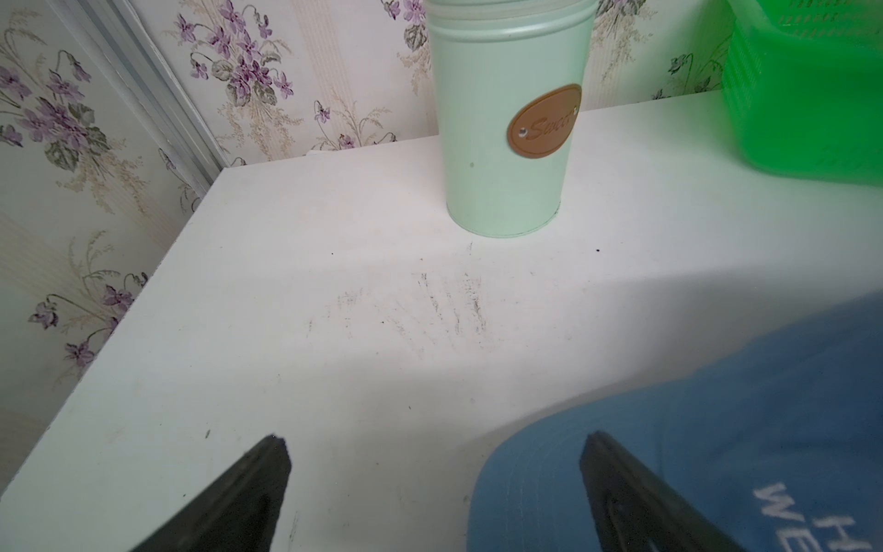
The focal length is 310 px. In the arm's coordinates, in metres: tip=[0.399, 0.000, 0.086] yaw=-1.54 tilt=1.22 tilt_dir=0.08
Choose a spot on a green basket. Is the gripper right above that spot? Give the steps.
Green basket: at (792, 75)
Spot straight below the gripper: (457, 498)
Gap right in the picture: about 0.252 m
Gap up in the picture: about 0.212 m
Picture right, in the arm's axes = (cos(yaw), sin(yaw)) = (cos(-1.54), sin(-1.54)) = (0.031, -1.000)
Picture up, in the arm's axes = (-sin(yaw), cos(yaw)) = (1.000, 0.031)
Move = gap right * picture right + gap up * picture up = 0.252 * (0.031, -1.000) + 0.212 * (1.000, 0.031) = (0.220, -0.245) m
New position = tip + move = (0.399, 0.000) + (0.220, -0.245) = (0.619, -0.245) m
Distance to move = sqrt(0.220^2 + (-0.245)^2) = 0.329 m
Lined up (within 0.02 m)? 0.329 >= 0.02, so no
